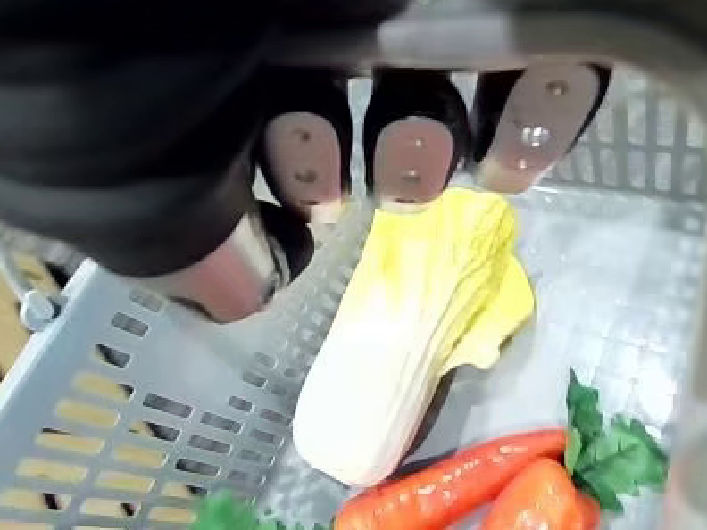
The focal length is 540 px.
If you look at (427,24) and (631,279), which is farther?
(631,279)

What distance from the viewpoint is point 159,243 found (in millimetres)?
72

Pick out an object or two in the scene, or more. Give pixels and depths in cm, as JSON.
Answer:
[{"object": "pale yellow cabbage", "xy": [407, 336], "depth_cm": 29.3}]

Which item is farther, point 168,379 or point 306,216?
point 168,379

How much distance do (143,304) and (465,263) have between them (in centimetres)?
16.7

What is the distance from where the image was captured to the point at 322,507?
1.050 feet

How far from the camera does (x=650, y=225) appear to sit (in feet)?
1.007

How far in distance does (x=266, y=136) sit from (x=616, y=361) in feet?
0.852

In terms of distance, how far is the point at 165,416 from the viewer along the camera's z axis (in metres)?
0.277

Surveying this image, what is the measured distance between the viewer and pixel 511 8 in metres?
0.056

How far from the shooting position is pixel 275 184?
95mm

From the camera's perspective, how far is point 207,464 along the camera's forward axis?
298mm

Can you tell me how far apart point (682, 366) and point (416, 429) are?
13.2cm

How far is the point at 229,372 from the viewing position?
30.1cm

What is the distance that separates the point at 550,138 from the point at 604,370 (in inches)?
8.93

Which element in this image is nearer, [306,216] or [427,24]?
[427,24]

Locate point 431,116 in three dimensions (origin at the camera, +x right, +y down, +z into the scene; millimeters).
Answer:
(13, -24, 87)

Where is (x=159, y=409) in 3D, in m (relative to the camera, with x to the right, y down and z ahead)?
(-0.099, 0.074, 0.273)
